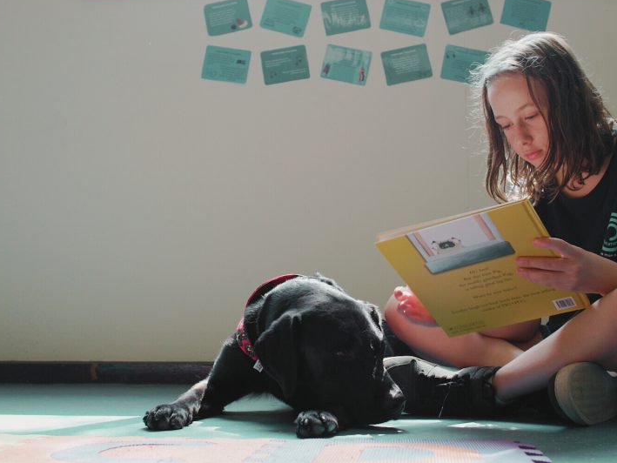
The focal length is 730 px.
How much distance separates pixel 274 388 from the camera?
1655 mm

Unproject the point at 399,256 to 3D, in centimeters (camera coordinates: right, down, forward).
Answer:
(17, 5, 139)

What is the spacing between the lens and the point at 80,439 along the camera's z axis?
1301mm

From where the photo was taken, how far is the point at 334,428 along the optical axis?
4.46 feet

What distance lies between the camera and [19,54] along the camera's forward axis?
2.88 metres

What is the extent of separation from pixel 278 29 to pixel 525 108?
1394mm

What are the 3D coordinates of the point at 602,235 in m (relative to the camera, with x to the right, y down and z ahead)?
(0.63, 0.01, 1.54)

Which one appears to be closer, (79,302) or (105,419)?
(105,419)

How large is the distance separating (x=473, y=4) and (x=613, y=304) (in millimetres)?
1729

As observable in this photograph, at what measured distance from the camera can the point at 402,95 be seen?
2.72 m

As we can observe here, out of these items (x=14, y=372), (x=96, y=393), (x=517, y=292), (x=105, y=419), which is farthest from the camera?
(x=14, y=372)

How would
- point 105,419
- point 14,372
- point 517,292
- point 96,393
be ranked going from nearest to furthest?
point 517,292
point 105,419
point 96,393
point 14,372

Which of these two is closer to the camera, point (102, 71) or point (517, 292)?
point (517, 292)

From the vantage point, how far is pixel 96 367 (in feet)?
8.91

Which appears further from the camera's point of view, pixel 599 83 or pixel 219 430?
pixel 599 83

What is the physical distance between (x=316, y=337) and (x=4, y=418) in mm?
784

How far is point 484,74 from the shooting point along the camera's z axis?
5.66 ft

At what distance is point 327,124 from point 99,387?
48.5 inches

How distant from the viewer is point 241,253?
8.99 feet

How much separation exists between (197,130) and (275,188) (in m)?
0.37

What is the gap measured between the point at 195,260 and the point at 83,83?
804 millimetres

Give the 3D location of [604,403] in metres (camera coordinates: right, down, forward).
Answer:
(0.57, 0.33, 1.37)

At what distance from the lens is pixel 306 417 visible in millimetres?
1361
